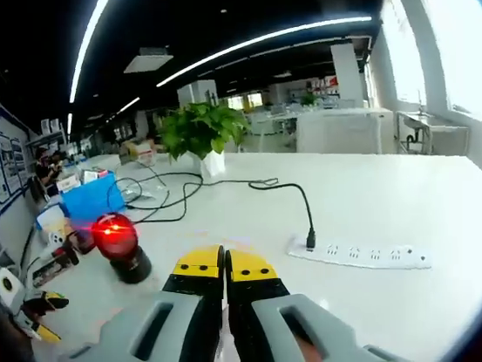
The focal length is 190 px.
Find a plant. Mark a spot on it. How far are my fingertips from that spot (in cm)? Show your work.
Where the fingertips would meet: pixel (248, 234), depth ≈ 12.8 cm
Plant: pixel (200, 131), depth ≈ 66.1 cm
Forward = object depth − fingertip depth = 66.1 − 12.8 = 53.3 cm
Right of the fingertips ≈ -13.0 cm
Down from the fingertips ≈ -15.5 cm
Straight-line distance = √(forward² + right² + down²) = √(53.3² + (-13.0)² + (-15.5)²) = 57.0 cm
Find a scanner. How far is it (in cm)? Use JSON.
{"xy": [118, 244], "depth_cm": 24.9}
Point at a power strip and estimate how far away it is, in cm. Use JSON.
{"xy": [366, 255], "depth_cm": 22.2}
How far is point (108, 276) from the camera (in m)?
0.265
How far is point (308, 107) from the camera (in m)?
3.143
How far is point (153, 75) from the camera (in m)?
4.472
